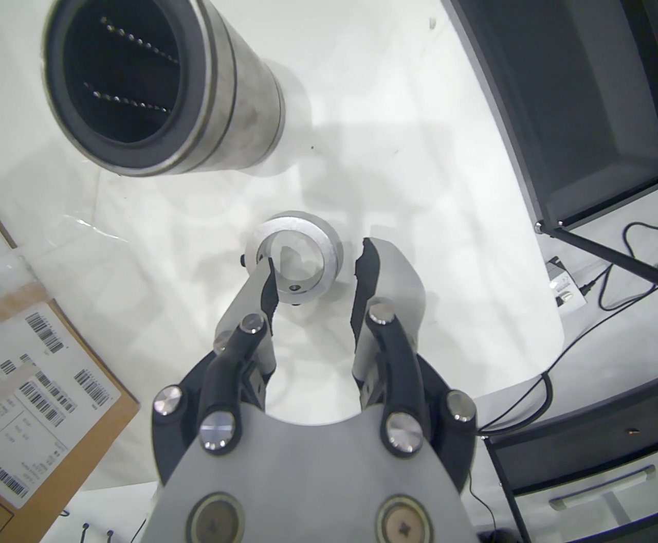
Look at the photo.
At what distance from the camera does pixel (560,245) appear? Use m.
The depth is 0.618 metres.

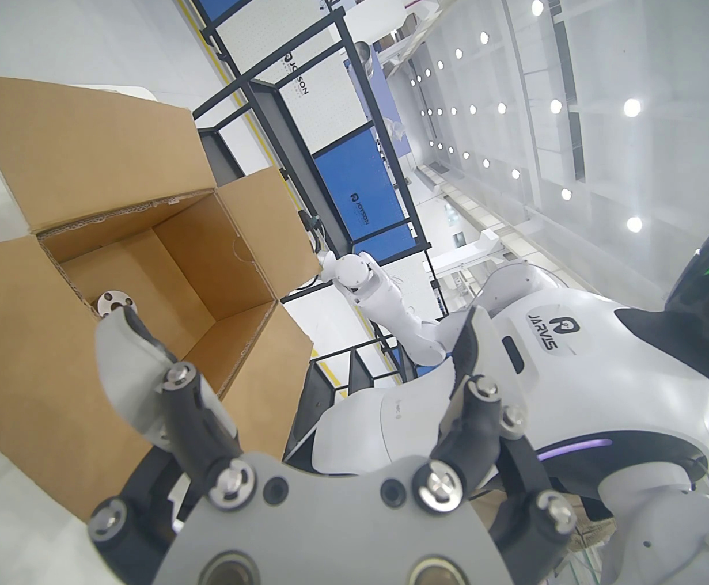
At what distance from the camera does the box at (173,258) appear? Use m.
The depth is 0.501 metres.

